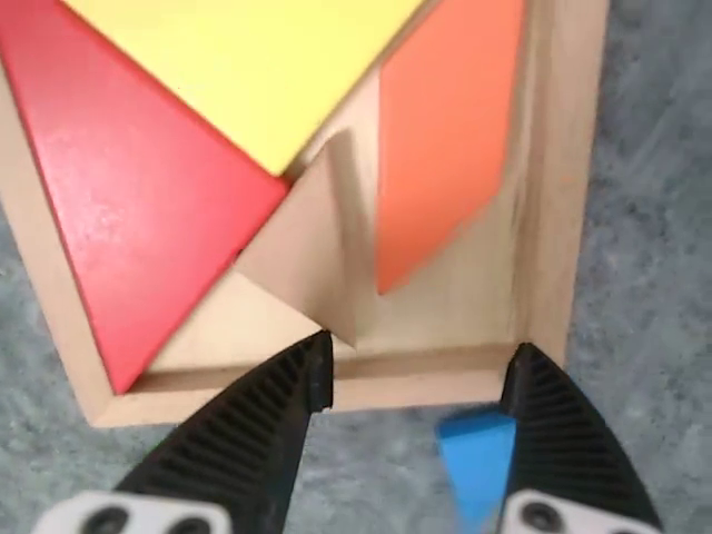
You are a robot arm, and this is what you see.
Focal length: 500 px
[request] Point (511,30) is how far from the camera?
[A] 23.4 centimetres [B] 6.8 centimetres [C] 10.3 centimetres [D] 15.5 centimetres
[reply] C
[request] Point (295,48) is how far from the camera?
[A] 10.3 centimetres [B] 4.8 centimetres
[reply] A
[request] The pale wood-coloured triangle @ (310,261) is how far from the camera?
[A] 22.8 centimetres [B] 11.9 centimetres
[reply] B
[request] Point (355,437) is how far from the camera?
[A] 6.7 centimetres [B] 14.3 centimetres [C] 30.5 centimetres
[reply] B
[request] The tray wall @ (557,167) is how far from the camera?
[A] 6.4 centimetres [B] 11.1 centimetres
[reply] B
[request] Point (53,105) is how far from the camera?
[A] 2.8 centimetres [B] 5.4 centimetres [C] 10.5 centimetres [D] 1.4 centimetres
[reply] C
